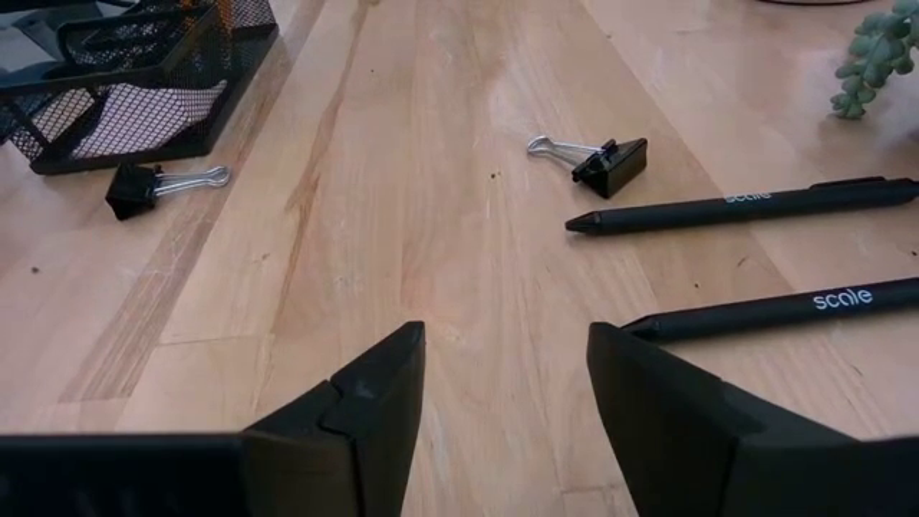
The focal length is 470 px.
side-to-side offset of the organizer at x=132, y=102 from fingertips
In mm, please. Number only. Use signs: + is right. -217
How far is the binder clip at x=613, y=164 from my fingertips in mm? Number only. 125
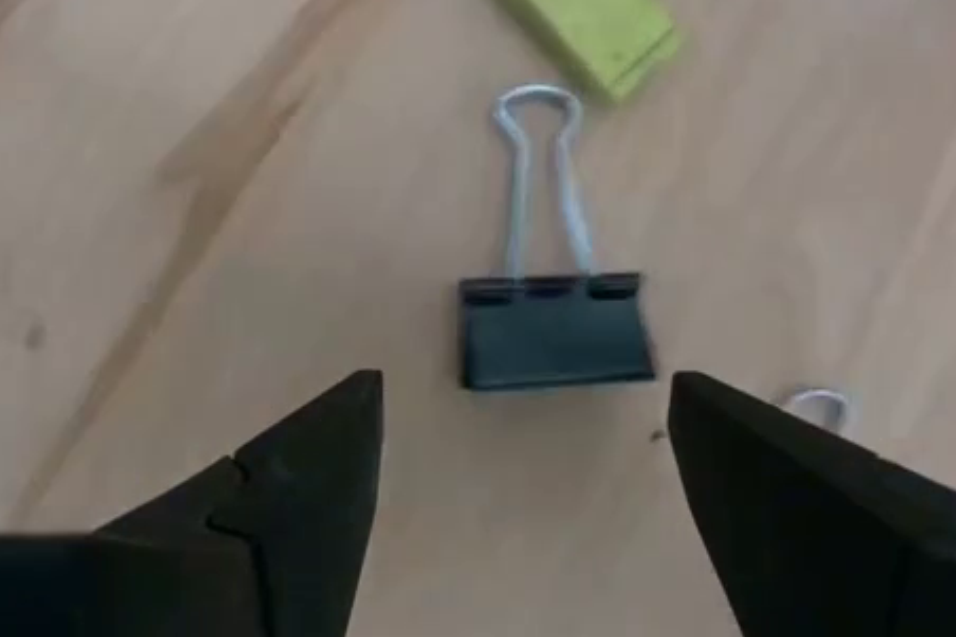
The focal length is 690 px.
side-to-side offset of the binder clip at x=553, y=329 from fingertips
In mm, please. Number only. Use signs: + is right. +6
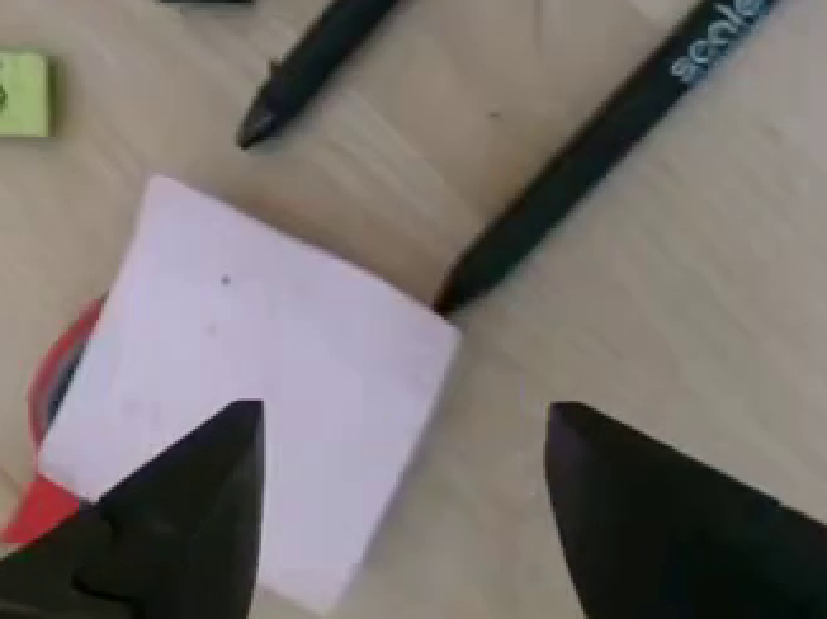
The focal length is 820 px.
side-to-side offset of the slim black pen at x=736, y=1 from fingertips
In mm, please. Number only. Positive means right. +60
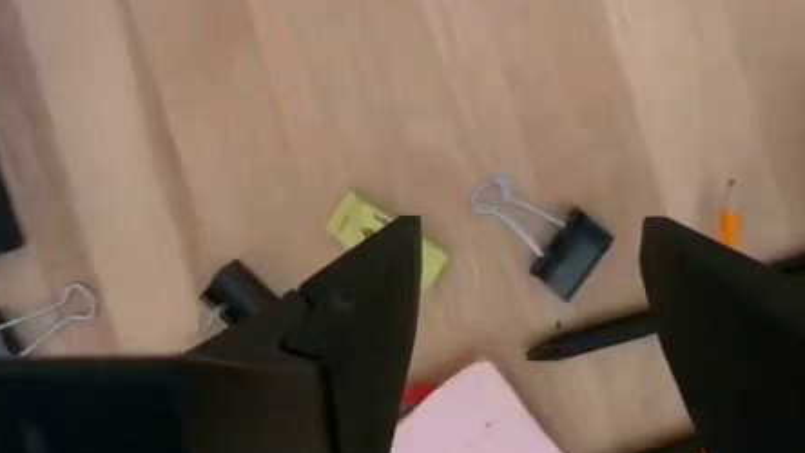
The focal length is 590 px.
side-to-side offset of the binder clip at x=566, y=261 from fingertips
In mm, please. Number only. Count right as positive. +25
